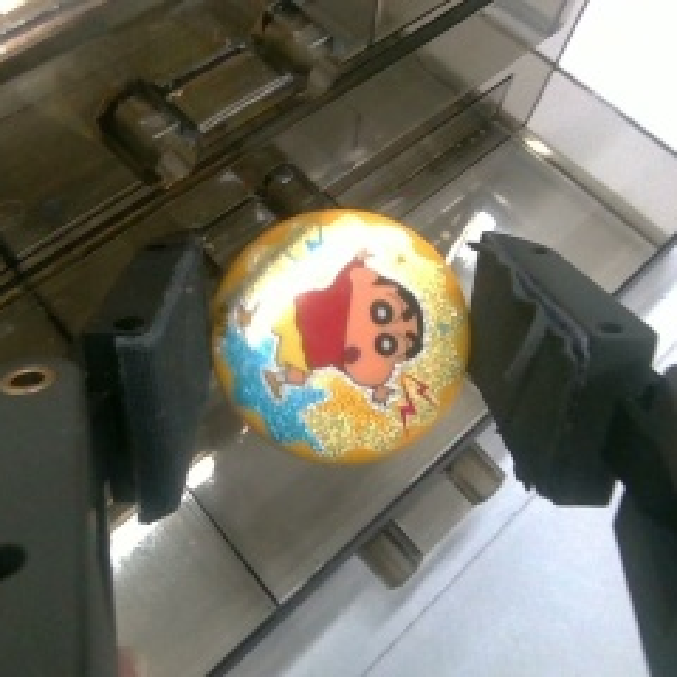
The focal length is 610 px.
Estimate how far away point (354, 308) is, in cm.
9.2
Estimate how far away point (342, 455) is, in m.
0.090
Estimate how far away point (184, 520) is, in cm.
14.0
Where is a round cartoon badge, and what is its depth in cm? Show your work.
Pixel: (342, 314)
Opposite edges: (215, 335), (466, 335)
Span in pixels = 466 - 215 = 251 px
True span: about 3.9 cm
Distance = focal length * true span / span in pixels = 610 * 3.9 / 251 = 9.5 cm
